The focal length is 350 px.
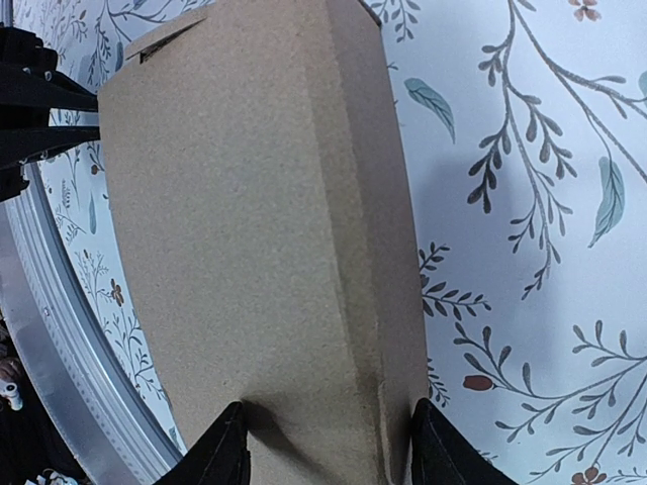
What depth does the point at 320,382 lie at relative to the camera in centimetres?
7.7

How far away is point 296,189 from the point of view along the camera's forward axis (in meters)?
0.07

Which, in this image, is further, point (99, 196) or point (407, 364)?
point (99, 196)

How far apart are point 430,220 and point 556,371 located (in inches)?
2.83

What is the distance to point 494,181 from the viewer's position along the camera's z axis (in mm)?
97

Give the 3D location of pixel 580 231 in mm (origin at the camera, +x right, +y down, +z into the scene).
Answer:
(79, -3, 87)

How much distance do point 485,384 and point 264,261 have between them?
9.3cm

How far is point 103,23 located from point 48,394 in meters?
0.62

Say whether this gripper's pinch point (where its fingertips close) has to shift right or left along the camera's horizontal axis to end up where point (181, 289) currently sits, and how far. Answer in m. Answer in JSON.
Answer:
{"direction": "left", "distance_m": 0.042}

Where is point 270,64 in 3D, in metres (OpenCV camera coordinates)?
(-0.012, -0.038, 0.066)

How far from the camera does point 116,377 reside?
255mm

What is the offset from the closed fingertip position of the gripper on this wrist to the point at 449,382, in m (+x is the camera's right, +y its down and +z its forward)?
(0.045, 0.000, 0.023)

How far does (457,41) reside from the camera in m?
0.09

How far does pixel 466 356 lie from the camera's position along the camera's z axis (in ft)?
0.36

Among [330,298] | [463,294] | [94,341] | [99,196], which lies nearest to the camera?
[330,298]

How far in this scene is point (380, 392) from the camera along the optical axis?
71 millimetres

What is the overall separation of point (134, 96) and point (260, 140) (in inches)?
2.01

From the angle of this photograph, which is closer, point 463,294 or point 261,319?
point 261,319

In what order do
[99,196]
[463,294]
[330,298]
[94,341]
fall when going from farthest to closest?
1. [94,341]
2. [99,196]
3. [463,294]
4. [330,298]

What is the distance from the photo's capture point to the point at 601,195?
0.08 m

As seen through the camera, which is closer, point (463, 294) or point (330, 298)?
point (330, 298)

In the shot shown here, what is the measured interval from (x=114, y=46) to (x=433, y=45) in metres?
0.19

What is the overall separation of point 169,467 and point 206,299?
271mm

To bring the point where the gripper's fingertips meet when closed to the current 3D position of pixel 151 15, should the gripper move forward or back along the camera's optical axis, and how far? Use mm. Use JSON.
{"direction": "forward", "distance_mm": 55}

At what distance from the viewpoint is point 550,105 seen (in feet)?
0.28

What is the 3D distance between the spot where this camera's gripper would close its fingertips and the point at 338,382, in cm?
2.8

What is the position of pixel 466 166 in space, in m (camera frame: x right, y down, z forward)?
(0.044, -0.023, 0.100)
